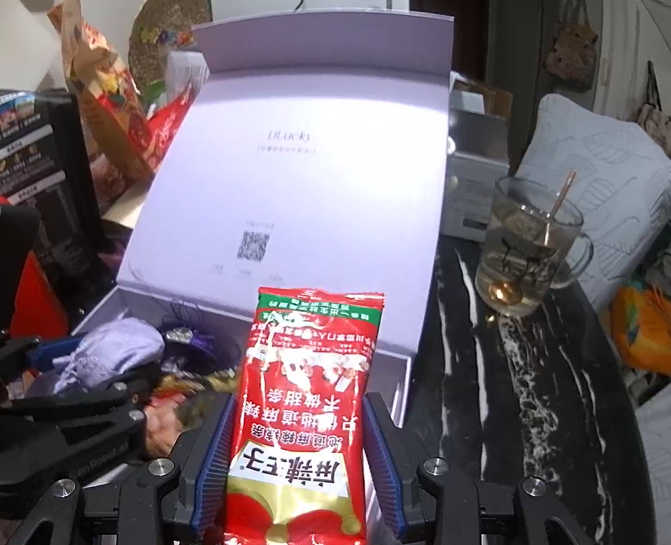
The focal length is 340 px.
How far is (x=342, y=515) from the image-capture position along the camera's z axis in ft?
0.279

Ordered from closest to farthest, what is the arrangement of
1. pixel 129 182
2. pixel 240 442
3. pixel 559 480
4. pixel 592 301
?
pixel 240 442 → pixel 559 480 → pixel 129 182 → pixel 592 301

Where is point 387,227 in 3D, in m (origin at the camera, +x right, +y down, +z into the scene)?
(0.032, -0.027, 0.205)

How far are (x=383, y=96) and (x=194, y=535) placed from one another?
27.5 cm

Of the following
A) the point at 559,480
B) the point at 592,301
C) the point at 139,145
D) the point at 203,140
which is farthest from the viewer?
the point at 592,301

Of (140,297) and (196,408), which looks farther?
(140,297)

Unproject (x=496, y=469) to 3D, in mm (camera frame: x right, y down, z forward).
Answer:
(110, 124, 179)

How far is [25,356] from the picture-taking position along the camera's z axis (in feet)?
0.422

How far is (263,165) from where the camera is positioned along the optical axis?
0.759 feet

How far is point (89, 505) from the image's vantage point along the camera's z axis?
0.051m

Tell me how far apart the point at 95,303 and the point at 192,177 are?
0.584 feet

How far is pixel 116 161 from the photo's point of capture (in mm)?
286

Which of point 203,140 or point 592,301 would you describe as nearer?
point 203,140

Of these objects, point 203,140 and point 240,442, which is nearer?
point 240,442

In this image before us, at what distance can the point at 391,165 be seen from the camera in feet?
0.714

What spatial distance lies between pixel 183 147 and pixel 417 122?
0.607 feet

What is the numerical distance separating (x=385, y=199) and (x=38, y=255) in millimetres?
315

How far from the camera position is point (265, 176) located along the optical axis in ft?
0.748

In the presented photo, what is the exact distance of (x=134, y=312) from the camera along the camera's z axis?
234mm

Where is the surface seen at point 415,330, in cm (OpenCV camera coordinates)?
(4.5, 3.2, 18.7)

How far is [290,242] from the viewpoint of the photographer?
0.211m

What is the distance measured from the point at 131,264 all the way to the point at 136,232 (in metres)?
0.026

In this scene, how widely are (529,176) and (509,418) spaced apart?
60.9 centimetres
